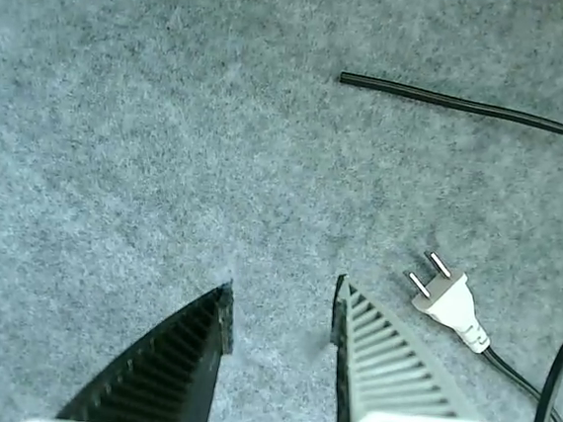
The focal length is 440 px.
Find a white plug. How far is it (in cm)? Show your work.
Location: (446, 300)
Edge pixels: (438, 321), (467, 283)
Size in the image = sqrt((467 - 438)**2 + (321 - 283)**2) = 48 px
Real size ~ 2.0 cm
Depth = focal length * real size / size in the image = 440 * 2.0 / 48 = 18.3 cm
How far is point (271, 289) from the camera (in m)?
0.193
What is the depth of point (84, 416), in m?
0.080
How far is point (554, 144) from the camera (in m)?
0.193
